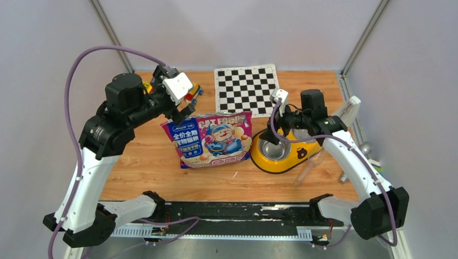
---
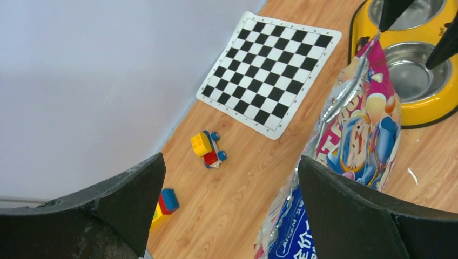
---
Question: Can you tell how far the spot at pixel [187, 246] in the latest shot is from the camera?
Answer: About 0.617 m.

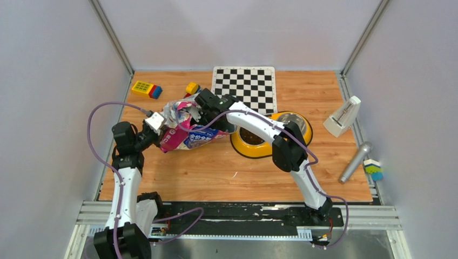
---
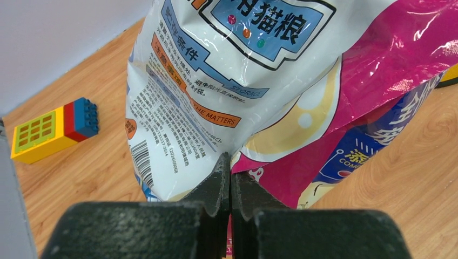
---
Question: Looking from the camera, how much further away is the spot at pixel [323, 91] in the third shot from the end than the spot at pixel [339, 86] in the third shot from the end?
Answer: About 0.309 m.

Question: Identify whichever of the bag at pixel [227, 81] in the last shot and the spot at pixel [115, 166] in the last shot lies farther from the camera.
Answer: The spot at pixel [115, 166] in the last shot.

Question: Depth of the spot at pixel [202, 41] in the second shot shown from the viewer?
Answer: About 0.707 m.

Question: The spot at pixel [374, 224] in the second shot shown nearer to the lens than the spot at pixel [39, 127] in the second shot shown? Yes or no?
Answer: Yes.

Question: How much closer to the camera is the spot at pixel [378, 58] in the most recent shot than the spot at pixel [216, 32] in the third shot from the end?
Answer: 0.635 m.

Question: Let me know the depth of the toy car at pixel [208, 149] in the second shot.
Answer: About 0.600 m.

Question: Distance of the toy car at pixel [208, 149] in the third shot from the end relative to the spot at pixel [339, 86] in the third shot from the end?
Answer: About 0.391 m.

